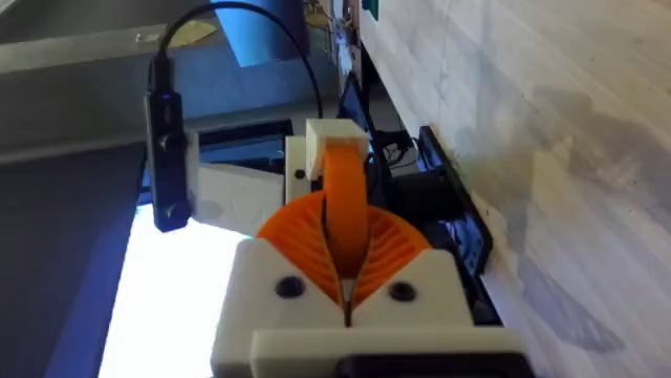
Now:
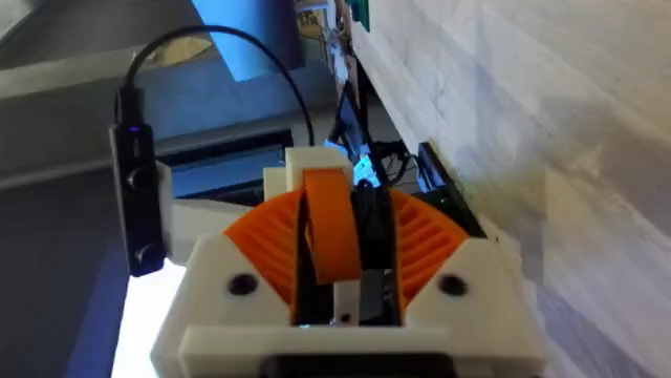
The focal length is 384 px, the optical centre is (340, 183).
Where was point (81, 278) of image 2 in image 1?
[77, 256]
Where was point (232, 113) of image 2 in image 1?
[234, 100]
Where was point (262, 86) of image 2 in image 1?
[265, 74]
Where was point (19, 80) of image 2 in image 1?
[21, 55]
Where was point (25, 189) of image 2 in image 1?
[24, 165]
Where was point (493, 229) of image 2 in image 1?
[483, 204]
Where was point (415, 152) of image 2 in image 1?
[416, 135]
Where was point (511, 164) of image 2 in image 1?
[504, 144]
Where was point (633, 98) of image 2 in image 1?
[611, 79]
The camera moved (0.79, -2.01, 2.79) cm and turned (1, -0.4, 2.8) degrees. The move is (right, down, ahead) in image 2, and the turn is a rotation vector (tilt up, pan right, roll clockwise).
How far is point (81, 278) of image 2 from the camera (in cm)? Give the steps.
Match in image 1: (77, 256)
Lens distortion: small
With the camera's turn undone = (77, 256) rotated by (-1, 0.4, -2.8) degrees = (84, 275)
Parallax in x = 84 - 81 = 3 px, too small to triangulate
Estimated depth: about 308.0 cm
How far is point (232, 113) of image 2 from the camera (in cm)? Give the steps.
Match in image 1: (234, 100)
Lens distortion: small
With the camera's turn undone = (234, 100) rotated by (-1, 0.4, -2.8) degrees = (234, 112)
Parallax in x = 234 - 232 = 2 px, too small to triangulate
Estimated depth: about 421.9 cm
